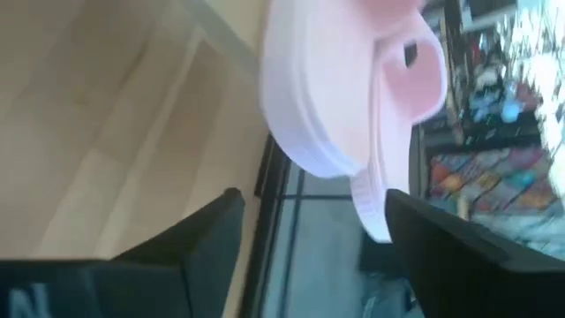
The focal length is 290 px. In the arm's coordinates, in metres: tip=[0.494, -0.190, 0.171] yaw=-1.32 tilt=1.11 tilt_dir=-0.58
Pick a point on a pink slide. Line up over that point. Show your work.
Pink slide: at (346, 100)
Spot straight below the gripper: (93, 222)
Error right in the image: about 0.040 m
Error up in the image: about 0.063 m
Image right, in the arm's axes = (cos(yaw), sin(yaw)) = (cos(-1.32), sin(-1.32)) = (0.248, -0.969)
Image up, in the arm's axes = (-sin(yaw), cos(yaw)) = (0.969, 0.248)
Move = error right * image right + error up * image up = 0.040 * (0.248, -0.969) + 0.063 * (0.969, 0.248) = (0.071, -0.023) m
Goal = tip + move = (0.494, -0.190) + (0.071, -0.023) = (0.565, -0.213) m
Length of the move = sqrt(0.071^2 + (-0.023)^2) = 0.075 m
Lined up to begin with (within 0.02 m)? 0.075 >= 0.02, so no
